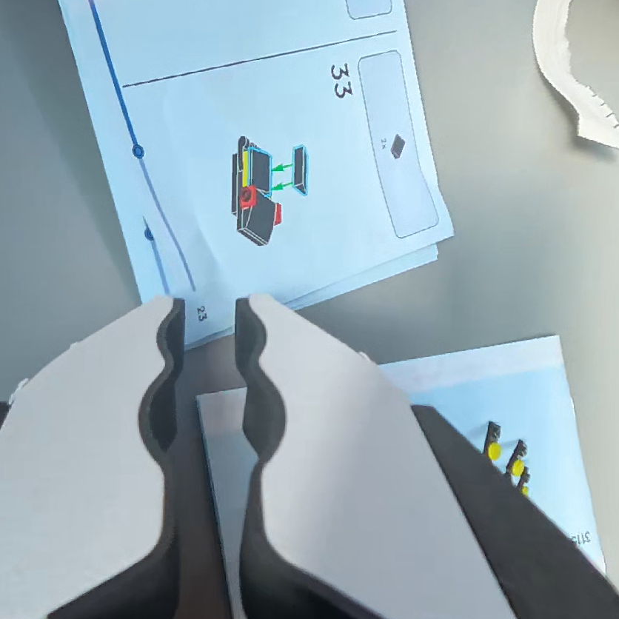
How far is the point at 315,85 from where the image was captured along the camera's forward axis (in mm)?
175

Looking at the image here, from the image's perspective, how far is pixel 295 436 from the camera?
0.288ft

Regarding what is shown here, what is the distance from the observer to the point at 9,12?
143mm

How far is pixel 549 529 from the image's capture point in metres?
0.079

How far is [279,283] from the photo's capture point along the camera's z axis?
168 millimetres

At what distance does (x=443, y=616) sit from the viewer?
0.066m

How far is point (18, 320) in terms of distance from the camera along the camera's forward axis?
130mm

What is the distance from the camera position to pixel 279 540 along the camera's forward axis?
0.071 metres

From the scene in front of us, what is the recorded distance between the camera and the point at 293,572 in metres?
0.067
